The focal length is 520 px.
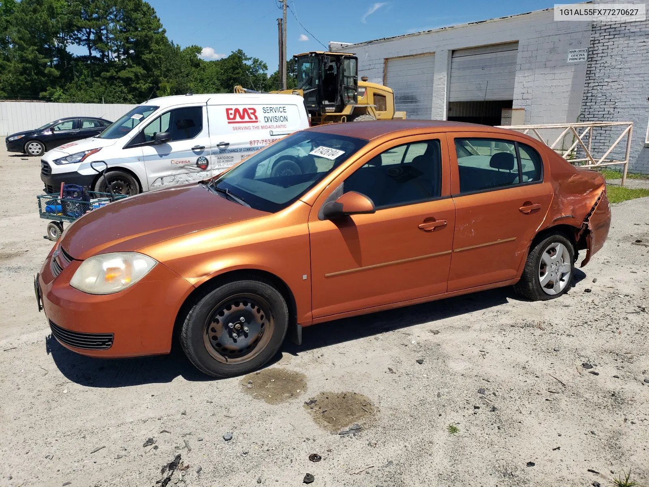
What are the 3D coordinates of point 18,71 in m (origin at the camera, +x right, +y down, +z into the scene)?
(-28.59, -16.07, 48.56)

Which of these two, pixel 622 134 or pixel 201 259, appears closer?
pixel 201 259

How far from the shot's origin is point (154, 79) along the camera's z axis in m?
54.5

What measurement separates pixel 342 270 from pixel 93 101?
44704 millimetres

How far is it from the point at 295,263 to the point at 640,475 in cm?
237

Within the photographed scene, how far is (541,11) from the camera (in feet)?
57.0

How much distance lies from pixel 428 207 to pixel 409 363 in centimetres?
123

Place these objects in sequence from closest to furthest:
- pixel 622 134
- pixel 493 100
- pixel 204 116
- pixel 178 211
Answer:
pixel 178 211
pixel 204 116
pixel 622 134
pixel 493 100

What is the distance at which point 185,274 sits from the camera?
10.9 ft

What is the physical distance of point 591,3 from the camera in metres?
15.6

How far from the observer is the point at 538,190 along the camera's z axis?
471 centimetres

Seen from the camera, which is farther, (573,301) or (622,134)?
(622,134)

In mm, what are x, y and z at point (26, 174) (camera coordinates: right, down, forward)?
(-8286, -1912, 14438)

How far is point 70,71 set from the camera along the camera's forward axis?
53469 millimetres

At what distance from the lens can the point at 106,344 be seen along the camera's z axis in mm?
3344

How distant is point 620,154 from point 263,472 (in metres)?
16.2

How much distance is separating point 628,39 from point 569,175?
42.4 feet

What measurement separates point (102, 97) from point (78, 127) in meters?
24.0

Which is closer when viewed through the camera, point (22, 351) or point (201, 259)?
point (201, 259)

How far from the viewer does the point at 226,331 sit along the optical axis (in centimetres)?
357

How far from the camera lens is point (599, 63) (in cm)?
1575

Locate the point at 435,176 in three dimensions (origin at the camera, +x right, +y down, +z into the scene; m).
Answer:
(0.91, -0.55, 4.24)

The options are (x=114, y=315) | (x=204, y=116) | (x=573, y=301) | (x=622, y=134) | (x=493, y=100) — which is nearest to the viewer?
(x=114, y=315)
